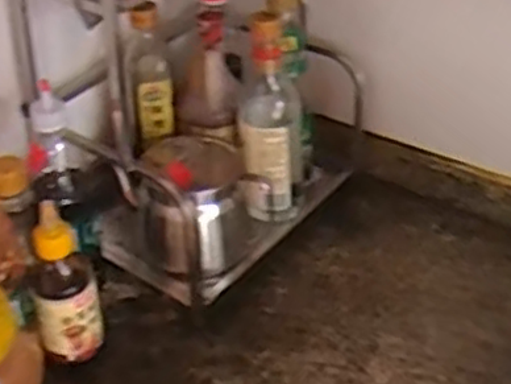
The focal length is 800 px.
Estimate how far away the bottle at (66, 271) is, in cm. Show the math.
Edges: (48, 199), (80, 362)
Real span ≈ 15.0 cm
Apparent span = √((80 - 48)² + (362 - 199)²) = 166 px
Distance = focal length · real span / apparent span = 800 · 15.0 / 166 = 72.3 cm
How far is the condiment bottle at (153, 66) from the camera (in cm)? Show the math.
Edges: (140, 3), (160, 138)
Real span ≈ 15.0 cm
Apparent span = √((160 - 140)² + (138 - 3)²) = 136 px
Distance = focal length · real span / apparent span = 800 · 15.0 / 136 = 88.2 cm
